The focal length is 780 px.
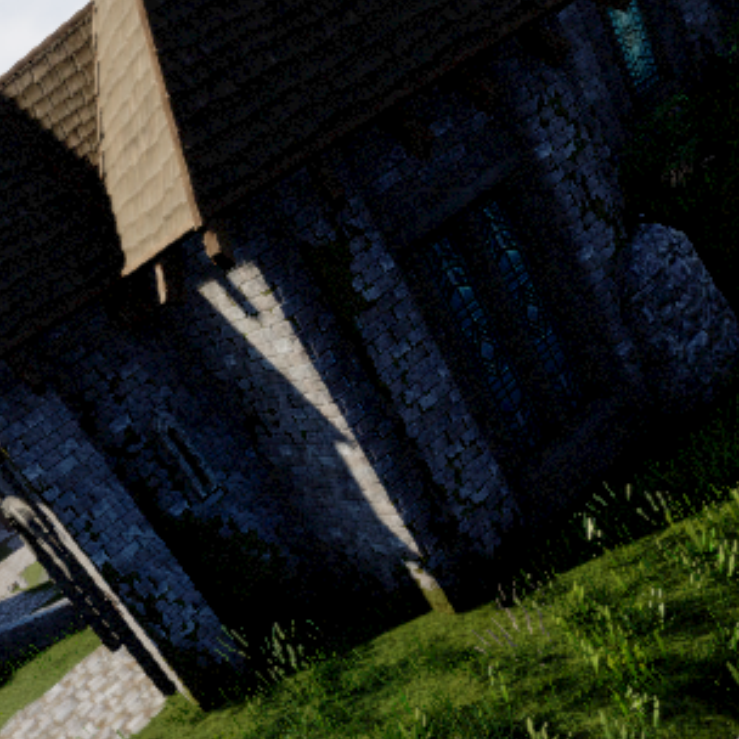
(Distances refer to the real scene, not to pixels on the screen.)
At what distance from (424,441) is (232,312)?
290cm

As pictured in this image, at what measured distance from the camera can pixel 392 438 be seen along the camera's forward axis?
980cm

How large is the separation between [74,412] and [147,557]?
2281mm

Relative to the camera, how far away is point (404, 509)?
9.80m

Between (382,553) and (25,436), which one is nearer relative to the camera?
(25,436)

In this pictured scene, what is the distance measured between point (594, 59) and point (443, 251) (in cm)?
791

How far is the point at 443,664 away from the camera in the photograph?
9367mm

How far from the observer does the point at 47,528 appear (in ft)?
36.3

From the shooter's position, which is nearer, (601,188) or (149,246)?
(149,246)

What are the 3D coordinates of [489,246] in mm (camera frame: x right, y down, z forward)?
(1553, -1522, 11109)

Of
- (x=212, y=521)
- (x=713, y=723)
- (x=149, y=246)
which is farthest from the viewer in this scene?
(x=212, y=521)

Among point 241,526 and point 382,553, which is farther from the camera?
point 241,526

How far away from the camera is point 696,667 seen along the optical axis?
7.59 m

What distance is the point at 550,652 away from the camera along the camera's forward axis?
8661 millimetres

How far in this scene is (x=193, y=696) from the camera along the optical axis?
1081 cm

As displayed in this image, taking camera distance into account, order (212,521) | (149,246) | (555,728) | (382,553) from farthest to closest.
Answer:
1. (212,521)
2. (382,553)
3. (149,246)
4. (555,728)

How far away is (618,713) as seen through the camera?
24.2ft

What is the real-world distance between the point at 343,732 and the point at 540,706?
2.57m

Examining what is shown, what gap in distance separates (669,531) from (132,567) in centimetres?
716

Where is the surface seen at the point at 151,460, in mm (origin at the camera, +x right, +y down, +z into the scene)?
(-3194, 1359, 11077)

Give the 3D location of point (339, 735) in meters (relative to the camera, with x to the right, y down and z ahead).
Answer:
(-0.38, 4.55, 9.00)

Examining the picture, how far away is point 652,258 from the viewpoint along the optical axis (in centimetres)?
1214

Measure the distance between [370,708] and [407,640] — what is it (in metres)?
1.24
